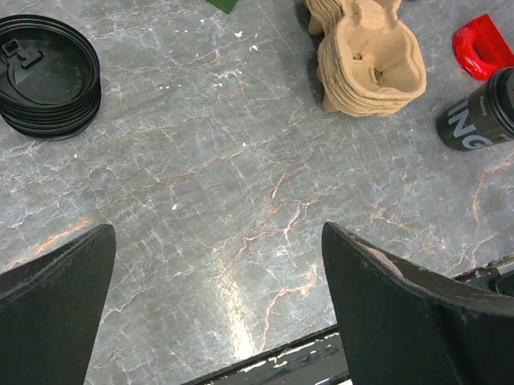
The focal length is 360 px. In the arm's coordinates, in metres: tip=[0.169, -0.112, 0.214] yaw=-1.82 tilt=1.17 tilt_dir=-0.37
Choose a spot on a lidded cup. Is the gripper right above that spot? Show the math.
Lidded cup: at (498, 112)
Going straight down, the gripper lands at: (158, 263)
Gap right in the picture ≈ 0.360 m
Gap up in the picture ≈ 0.162 m
Picture right, in the arm's axes = (cos(yaw), sin(yaw)) = (cos(-1.82), sin(-1.82)) = (-0.247, -0.969)
Picture up, in the arm's axes = (-sin(yaw), cos(yaw)) = (0.969, -0.247)
Move = gap right · picture right + gap up · picture up = 0.360 · (-0.247, -0.969) + 0.162 · (0.969, -0.247) = (0.068, -0.389) m
Goal = tip + move = (0.169, -0.112) + (0.068, -0.389) = (0.237, -0.501) m
Length of the move = √(0.068² + (-0.389)²) = 0.395 m
Lined up (within 0.02 m)? 0.395 ≥ 0.02, so no
